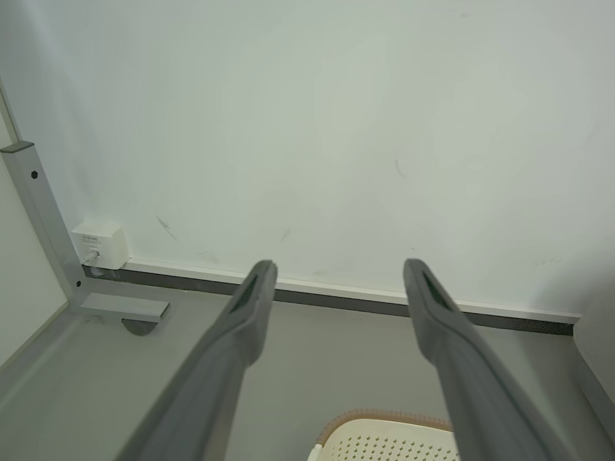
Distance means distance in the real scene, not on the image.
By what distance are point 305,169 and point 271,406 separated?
0.45 metres

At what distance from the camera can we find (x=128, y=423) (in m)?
0.52

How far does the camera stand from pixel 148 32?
0.53 metres

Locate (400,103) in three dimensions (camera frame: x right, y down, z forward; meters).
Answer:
(0.158, -0.217, 0.529)

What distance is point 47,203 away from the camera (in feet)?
1.80

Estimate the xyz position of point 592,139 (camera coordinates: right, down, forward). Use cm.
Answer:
(50.5, -16.4, 51.0)

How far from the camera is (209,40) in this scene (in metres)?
0.52

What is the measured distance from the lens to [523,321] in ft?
2.39

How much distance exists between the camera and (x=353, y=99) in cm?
53.6

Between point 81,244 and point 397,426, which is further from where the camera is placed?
point 81,244

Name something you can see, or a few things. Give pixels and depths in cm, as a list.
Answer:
- basket (389,438): 42.0 cm

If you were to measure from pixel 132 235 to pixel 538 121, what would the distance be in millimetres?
854

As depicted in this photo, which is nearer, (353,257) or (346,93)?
(346,93)

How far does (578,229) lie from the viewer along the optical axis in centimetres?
59.7

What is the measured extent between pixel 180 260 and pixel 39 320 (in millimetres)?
278

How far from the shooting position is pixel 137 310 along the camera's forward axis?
638mm

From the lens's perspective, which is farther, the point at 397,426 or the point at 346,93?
the point at 346,93

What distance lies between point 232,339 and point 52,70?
72.8cm
